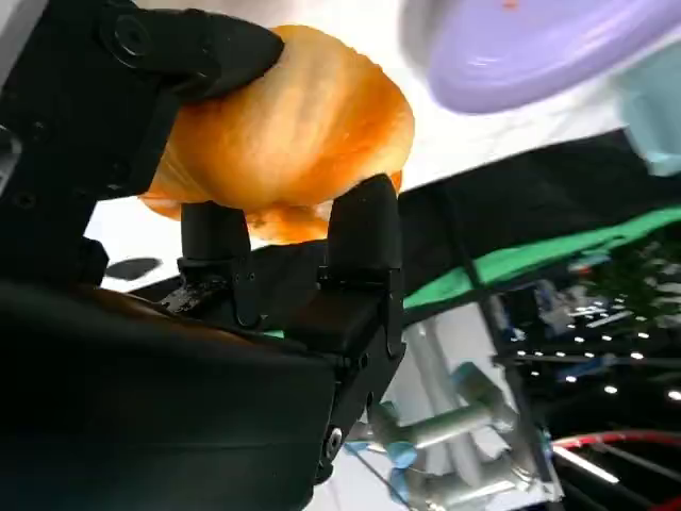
Pixel x=517, y=149 is at a depth of 49.5cm.
Pixel x=544, y=91 is at a depth of 30.5cm.
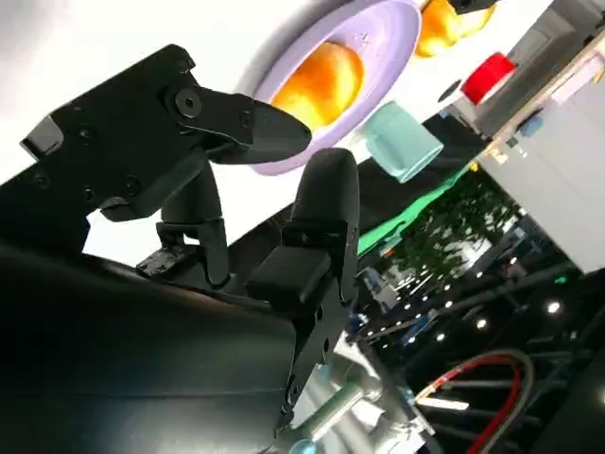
Pixel x=569, y=364 is at a depth of 331.3cm.
Pixel x=318, y=39 is at a depth of 24.3cm.
